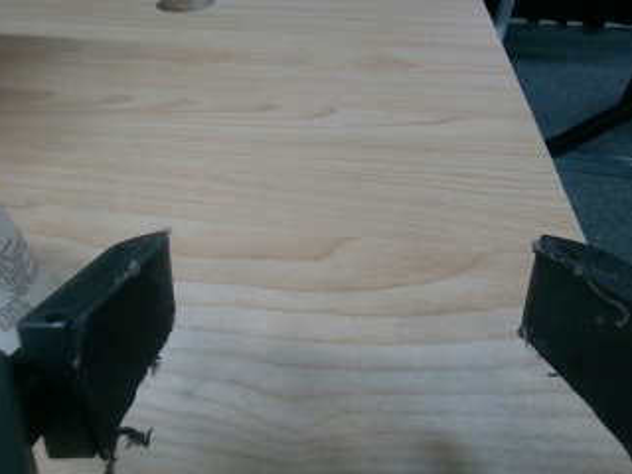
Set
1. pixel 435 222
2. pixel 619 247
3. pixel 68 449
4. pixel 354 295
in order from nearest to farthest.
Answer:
pixel 68 449
pixel 354 295
pixel 435 222
pixel 619 247

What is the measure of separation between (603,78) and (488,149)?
5.989ft

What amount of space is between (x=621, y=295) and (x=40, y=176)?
22.0 centimetres

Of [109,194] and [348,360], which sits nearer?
[348,360]

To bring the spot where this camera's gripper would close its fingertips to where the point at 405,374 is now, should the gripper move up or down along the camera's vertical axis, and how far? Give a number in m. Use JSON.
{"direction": "down", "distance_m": 0.035}

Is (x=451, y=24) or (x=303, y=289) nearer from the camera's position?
(x=303, y=289)

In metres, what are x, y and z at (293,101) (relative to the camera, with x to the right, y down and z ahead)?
(-0.013, -0.078, 0.246)

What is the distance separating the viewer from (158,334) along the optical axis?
0.085m

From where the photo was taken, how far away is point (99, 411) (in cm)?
6.5

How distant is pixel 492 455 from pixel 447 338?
36mm

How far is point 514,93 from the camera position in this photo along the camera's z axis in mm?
258

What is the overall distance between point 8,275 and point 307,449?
0.093 m

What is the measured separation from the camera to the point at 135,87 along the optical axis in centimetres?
25.7

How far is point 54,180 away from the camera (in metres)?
0.193

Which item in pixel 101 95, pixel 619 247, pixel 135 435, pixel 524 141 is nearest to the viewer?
pixel 135 435

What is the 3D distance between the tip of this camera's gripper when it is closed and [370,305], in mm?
41

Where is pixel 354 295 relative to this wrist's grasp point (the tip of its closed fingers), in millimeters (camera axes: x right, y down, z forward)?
(7, 14, 38)

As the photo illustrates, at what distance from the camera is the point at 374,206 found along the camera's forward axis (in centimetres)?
18.4

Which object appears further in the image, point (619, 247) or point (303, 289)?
point (619, 247)

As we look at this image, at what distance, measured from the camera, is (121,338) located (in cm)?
7.1

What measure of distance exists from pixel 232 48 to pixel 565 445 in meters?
0.291

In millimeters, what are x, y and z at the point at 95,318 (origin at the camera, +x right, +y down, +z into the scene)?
(-33, 12, 64)

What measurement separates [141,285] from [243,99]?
0.632ft

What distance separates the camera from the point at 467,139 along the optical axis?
221 millimetres

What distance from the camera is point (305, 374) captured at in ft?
0.424

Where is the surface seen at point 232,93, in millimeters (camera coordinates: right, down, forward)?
(-50, -85, 253)

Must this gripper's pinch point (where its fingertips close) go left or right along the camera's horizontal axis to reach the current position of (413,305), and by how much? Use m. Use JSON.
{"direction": "right", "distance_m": 0.027}
